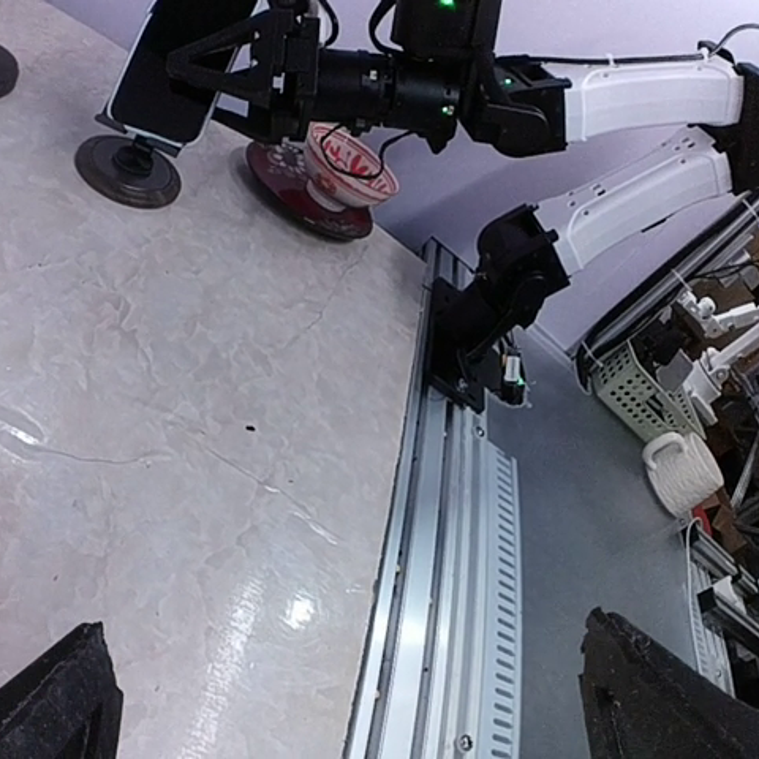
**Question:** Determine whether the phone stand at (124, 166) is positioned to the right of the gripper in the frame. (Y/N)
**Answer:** N

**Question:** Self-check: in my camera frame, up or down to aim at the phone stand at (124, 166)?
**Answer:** up

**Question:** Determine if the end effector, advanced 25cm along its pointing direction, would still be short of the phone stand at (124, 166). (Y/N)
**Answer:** Y

